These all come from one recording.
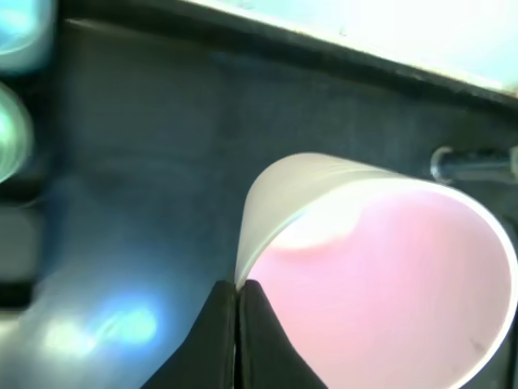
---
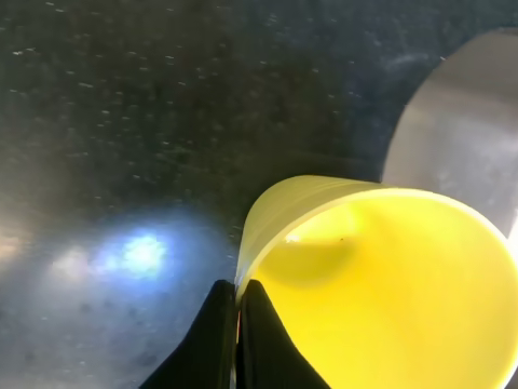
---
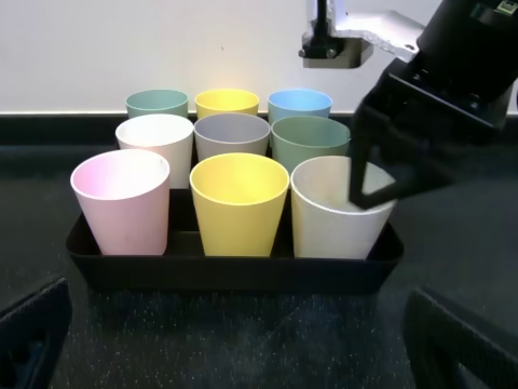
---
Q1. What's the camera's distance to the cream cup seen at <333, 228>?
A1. around 267 mm

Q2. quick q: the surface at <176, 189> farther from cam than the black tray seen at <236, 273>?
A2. yes

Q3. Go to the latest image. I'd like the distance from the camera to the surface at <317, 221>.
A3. around 275 mm

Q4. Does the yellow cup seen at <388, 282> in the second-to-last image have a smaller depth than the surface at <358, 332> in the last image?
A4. yes

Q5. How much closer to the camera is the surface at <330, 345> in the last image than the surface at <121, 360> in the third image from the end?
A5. 72 mm

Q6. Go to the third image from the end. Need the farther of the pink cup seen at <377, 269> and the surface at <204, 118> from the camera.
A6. the surface at <204, 118>

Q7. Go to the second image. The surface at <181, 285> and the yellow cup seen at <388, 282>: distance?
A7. around 90 mm

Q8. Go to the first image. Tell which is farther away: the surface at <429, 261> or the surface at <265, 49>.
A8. the surface at <265, 49>

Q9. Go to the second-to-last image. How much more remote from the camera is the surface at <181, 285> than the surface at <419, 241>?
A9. around 24 mm

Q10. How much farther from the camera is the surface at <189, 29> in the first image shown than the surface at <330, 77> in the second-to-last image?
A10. 170 mm

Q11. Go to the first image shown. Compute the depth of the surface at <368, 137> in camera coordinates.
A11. around 480 mm

